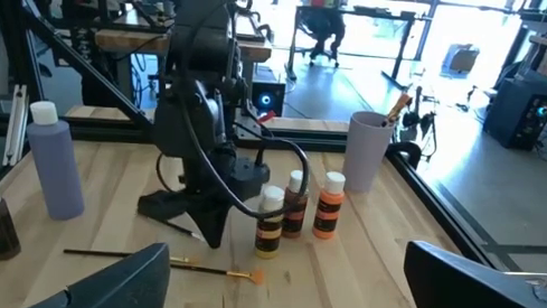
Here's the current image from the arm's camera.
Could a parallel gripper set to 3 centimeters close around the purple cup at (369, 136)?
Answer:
No
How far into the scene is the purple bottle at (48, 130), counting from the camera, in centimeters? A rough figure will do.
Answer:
45 centimeters
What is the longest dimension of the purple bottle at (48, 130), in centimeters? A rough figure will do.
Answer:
17 centimeters
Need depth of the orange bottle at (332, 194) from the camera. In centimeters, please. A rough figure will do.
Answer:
50 centimeters
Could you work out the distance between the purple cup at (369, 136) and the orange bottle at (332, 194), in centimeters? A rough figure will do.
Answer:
16 centimeters
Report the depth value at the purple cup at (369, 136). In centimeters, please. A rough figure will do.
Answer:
60 centimeters
